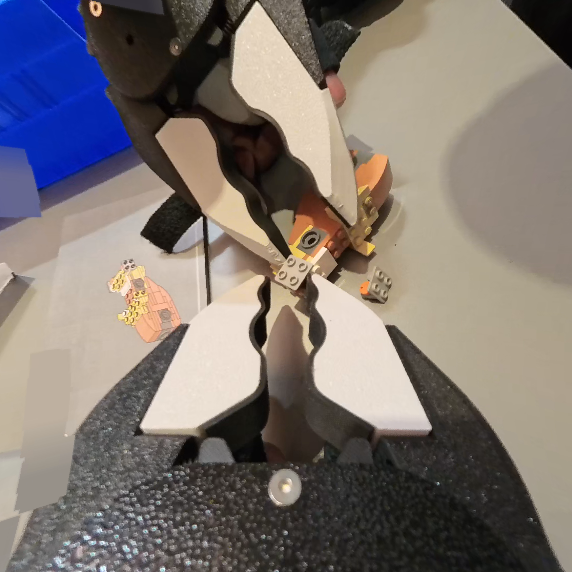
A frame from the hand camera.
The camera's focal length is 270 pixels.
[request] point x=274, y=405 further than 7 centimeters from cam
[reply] Yes.
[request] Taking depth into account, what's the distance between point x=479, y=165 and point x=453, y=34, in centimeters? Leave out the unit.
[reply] 12.9
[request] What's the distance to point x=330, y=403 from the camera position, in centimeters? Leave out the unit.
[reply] 6.6
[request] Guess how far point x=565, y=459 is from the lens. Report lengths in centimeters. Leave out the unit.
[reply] 11.2
